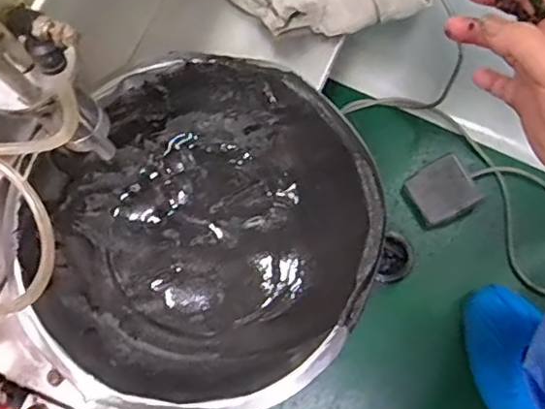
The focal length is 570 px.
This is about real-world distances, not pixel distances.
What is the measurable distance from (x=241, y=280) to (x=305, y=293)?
55 millimetres

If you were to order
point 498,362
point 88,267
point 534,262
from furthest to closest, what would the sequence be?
point 534,262
point 498,362
point 88,267

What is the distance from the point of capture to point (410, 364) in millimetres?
766

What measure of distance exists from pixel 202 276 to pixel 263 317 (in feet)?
0.204

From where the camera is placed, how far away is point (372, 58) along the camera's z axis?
2.606 feet

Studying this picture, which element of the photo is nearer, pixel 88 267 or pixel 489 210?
pixel 88 267

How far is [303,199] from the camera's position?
1.495 ft

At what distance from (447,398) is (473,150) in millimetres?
341

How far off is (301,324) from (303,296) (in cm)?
2.2

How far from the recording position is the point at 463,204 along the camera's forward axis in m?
0.758

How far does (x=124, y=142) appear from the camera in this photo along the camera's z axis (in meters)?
0.472

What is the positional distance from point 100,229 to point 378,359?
454 mm

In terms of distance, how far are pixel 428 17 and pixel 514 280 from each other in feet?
1.199

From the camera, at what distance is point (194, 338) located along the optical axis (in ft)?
1.427

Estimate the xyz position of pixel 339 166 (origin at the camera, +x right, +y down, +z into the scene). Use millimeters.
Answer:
(51, -29, 431)

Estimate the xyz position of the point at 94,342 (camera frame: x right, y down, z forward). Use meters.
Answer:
(-0.126, 0.098, 0.416)

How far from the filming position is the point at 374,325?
773 millimetres

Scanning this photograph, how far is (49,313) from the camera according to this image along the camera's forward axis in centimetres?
41.4

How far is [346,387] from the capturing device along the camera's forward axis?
0.743m

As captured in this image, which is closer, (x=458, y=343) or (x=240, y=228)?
(x=240, y=228)

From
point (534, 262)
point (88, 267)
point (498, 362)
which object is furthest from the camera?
point (534, 262)

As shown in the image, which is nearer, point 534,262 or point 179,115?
point 179,115

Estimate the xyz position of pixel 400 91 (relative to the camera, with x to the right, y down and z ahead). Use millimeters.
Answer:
(183, -162, 807)
